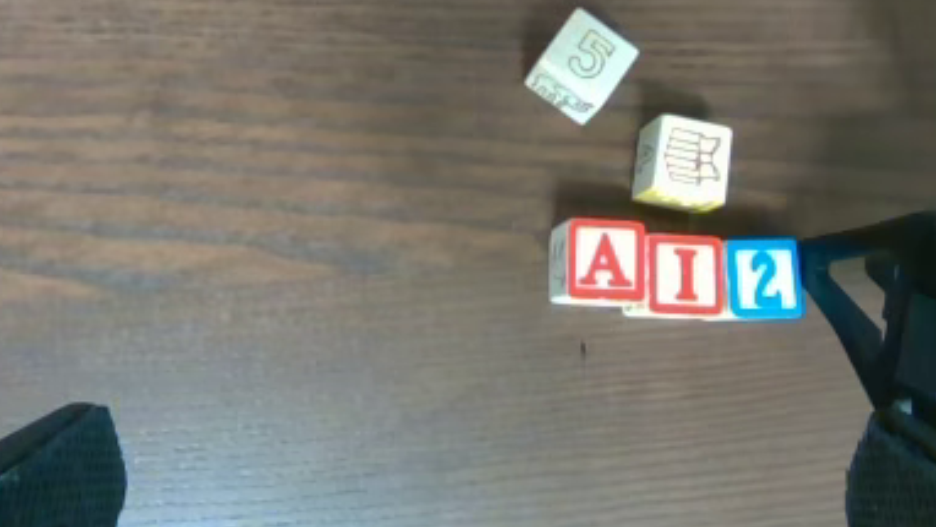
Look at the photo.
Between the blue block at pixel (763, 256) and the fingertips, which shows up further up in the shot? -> the blue block at pixel (763, 256)
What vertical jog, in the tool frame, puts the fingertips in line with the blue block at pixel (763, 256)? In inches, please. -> down by 3.5
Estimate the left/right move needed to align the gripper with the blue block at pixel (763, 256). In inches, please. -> right by 4.2
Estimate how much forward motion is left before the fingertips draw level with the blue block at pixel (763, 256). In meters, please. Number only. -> 0.185
